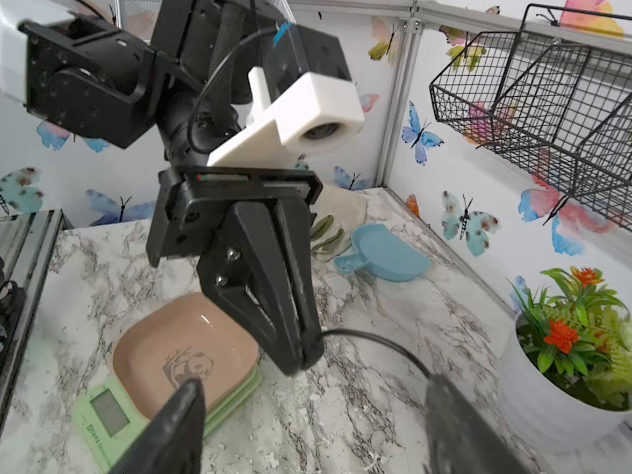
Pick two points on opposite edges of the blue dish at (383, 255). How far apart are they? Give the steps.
Actual size: about 11.7 cm
Edge pixels: (352, 241), (405, 280)
Size in the image = sqrt((405 - 352)^2 + (280 - 241)^2) = 66 px
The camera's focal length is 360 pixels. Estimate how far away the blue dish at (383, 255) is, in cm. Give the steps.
Depth = focal length * actual size / size in the image = 360 * 11.7 / 66 = 63.8 cm
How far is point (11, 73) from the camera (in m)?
0.21
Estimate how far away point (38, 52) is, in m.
0.21
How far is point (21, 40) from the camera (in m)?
0.20
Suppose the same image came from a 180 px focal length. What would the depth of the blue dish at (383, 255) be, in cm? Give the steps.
Depth = focal length * actual size / size in the image = 180 * 11.7 / 66 = 31.9 cm
